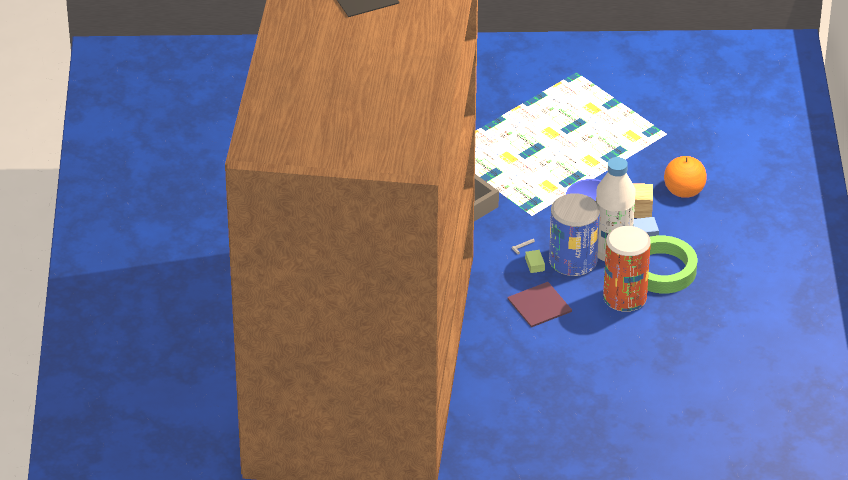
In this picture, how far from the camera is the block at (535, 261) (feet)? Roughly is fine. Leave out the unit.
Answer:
16
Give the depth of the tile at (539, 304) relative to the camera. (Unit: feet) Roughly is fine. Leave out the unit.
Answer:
16
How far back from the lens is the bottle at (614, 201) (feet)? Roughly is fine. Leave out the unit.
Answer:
15
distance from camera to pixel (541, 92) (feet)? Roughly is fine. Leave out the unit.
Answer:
17
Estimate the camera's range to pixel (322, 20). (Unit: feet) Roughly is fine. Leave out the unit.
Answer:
14
